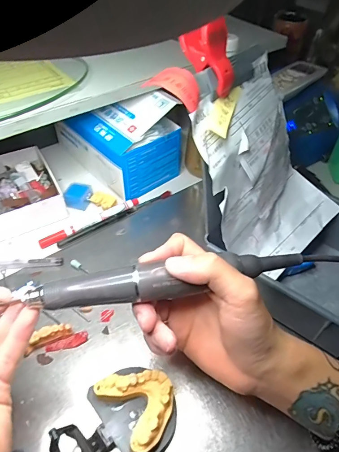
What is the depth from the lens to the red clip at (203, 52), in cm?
27.9
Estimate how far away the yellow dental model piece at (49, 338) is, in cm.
31.9
